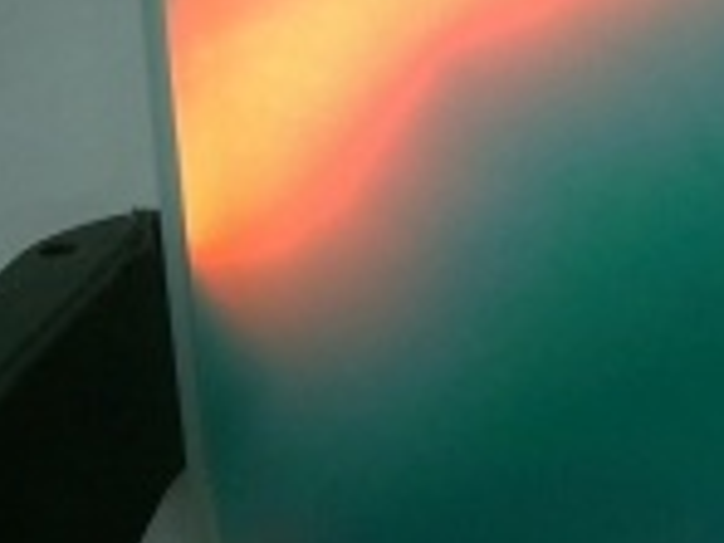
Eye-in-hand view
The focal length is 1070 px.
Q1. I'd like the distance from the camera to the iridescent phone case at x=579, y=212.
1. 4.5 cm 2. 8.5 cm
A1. 2.

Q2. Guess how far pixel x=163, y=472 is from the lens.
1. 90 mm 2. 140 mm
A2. 1.

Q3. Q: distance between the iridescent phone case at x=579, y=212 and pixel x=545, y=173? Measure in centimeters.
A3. 0.4 cm.

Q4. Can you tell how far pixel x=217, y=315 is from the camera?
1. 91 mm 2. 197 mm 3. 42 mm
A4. 1.

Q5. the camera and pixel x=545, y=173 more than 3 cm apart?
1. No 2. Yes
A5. 2.

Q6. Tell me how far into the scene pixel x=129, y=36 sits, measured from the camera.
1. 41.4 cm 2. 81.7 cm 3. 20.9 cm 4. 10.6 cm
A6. 4.

